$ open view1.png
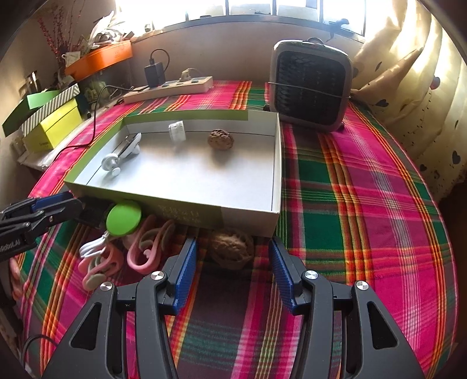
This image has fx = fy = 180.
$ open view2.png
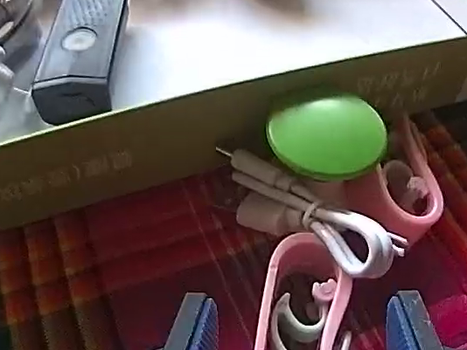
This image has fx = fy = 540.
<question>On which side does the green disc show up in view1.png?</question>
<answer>Left.</answer>
